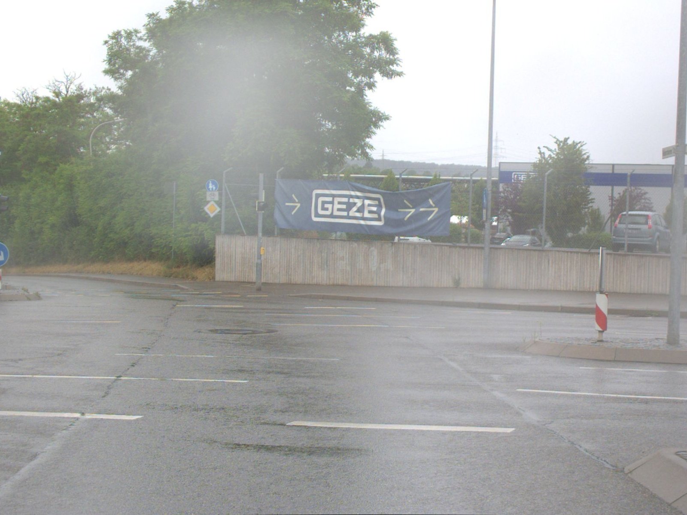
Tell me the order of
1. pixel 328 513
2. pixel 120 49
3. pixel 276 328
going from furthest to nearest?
pixel 120 49 > pixel 276 328 > pixel 328 513

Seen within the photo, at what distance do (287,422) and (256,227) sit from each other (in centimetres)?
3634

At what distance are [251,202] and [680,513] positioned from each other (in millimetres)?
43285

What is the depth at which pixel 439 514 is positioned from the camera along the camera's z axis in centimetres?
811

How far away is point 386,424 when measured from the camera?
1196cm

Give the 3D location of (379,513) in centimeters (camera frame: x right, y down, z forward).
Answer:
(19, 138, 799)

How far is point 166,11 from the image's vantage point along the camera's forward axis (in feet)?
188

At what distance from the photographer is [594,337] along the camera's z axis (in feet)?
65.9

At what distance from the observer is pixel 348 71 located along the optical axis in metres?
48.1

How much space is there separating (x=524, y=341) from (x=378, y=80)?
30.7 metres

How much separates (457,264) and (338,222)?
191 inches

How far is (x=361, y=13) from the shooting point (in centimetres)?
5190

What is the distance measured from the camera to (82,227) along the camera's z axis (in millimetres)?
79871

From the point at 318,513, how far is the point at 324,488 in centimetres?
89

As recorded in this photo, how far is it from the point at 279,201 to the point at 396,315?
68.5 feet

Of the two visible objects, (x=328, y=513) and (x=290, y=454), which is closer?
(x=328, y=513)

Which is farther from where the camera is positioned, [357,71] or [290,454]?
[357,71]

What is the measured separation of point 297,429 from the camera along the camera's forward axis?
37.8 ft

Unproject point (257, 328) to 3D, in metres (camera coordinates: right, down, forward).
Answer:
(-1.43, 1.18, 24.52)

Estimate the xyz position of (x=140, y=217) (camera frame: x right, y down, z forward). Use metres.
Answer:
(-9.28, -1.80, 67.47)

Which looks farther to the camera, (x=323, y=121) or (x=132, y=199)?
(x=132, y=199)

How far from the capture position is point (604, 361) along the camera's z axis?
18.7 meters

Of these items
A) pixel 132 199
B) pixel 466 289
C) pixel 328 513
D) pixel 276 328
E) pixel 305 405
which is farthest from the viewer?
pixel 132 199
